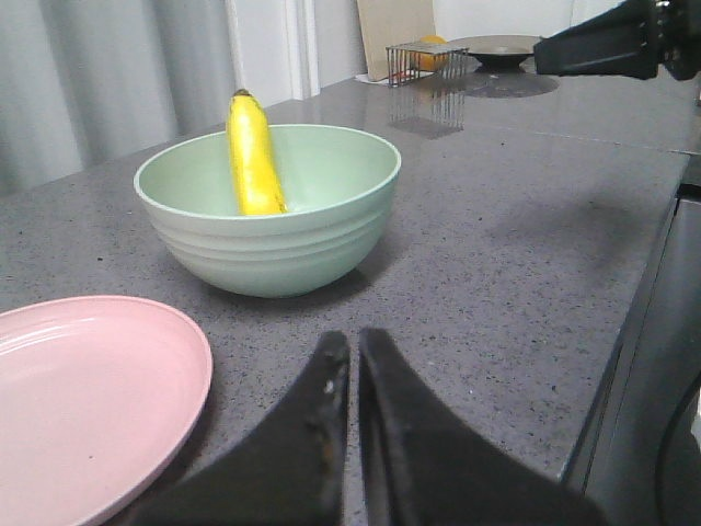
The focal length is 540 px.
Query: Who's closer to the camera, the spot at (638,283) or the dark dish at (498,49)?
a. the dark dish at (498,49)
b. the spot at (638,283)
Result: b.
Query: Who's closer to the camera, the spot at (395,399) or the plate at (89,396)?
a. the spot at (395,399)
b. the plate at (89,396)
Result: a.
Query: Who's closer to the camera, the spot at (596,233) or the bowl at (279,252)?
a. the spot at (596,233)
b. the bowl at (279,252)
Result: b.
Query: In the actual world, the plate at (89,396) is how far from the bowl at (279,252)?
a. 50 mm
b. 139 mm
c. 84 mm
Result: b.
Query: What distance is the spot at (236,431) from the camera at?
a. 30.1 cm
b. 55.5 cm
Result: a.
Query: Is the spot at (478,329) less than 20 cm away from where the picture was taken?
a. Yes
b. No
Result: b.
